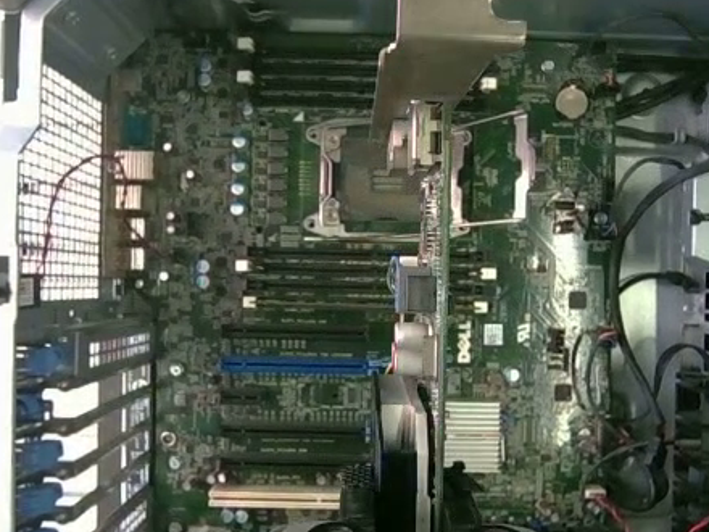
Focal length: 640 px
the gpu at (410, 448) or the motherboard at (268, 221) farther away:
The motherboard
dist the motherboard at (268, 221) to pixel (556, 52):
20.9 centimeters
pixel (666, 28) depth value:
37.7 centimeters
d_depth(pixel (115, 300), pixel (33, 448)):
9.7 centimeters
